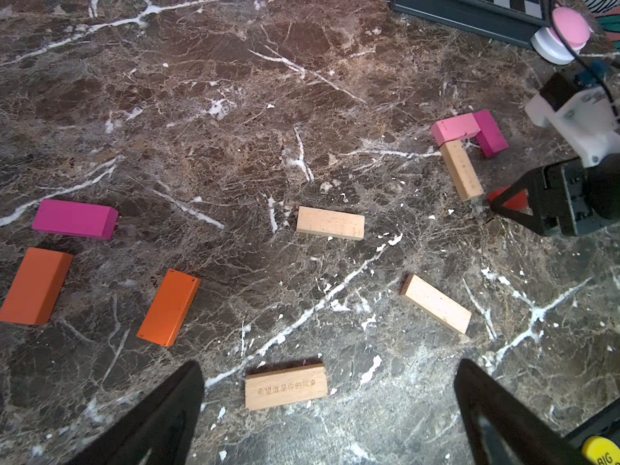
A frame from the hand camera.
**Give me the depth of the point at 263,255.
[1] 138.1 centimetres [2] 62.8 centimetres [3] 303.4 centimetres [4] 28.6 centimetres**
4

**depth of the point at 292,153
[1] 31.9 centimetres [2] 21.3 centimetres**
1

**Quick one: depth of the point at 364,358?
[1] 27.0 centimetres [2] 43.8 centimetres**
1

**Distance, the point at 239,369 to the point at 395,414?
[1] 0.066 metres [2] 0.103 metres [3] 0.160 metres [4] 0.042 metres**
3

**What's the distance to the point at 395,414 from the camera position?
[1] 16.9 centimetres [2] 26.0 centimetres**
2

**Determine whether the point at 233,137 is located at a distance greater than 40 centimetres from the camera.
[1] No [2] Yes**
1

